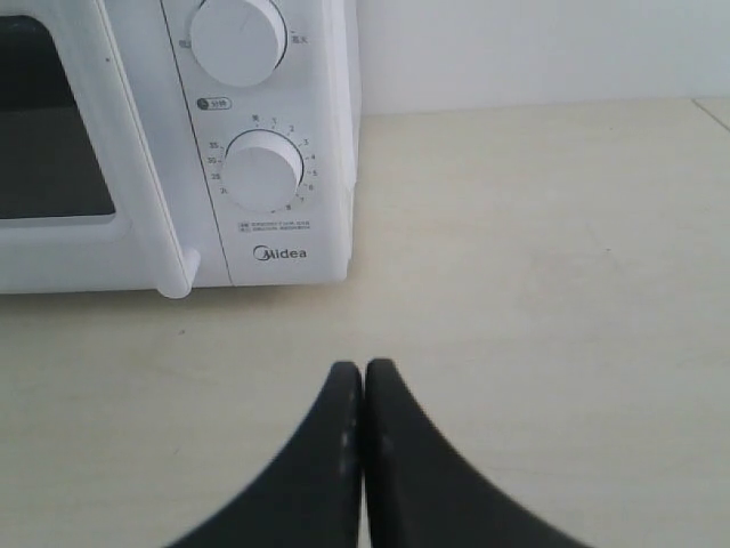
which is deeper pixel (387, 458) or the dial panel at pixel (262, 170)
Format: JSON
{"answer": "dial panel at pixel (262, 170)"}
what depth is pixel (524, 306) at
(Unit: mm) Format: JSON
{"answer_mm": 389}
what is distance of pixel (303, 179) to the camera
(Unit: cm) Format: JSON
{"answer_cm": 34.5}
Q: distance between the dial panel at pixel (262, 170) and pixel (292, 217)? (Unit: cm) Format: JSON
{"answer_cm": 4.6}
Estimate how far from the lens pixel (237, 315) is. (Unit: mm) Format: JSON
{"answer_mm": 396}
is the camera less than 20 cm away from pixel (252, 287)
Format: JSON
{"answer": false}
